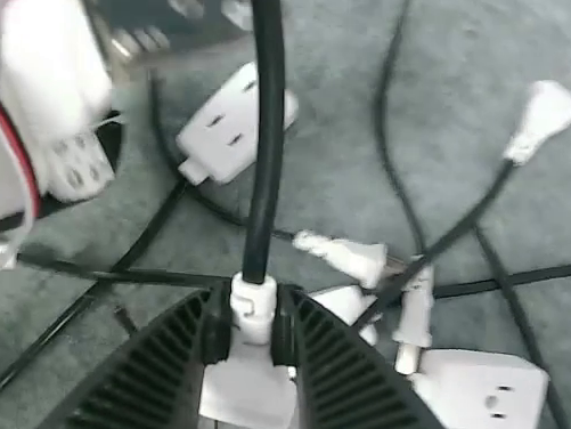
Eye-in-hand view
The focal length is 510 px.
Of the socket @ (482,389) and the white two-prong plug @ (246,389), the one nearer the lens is the white two-prong plug.
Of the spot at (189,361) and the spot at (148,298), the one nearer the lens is the spot at (189,361).
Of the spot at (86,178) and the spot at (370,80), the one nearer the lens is the spot at (86,178).
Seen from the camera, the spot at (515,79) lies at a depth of 253 millimetres.
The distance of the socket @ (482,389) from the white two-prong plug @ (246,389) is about 129 millimetres.
